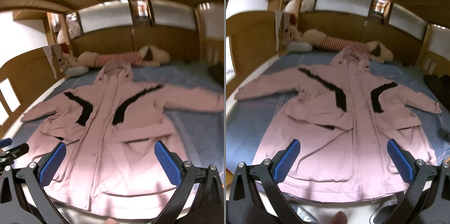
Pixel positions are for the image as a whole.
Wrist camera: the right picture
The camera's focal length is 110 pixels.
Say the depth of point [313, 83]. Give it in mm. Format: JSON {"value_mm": 455}
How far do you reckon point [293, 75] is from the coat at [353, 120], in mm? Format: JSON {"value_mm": 375}
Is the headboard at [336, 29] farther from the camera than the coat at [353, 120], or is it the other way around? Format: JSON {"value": "headboard"}
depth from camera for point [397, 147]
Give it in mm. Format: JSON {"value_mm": 86}
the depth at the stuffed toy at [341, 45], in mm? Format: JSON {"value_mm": 955}
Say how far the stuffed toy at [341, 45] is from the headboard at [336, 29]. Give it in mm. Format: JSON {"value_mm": 365}
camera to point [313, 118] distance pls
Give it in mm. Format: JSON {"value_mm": 295}
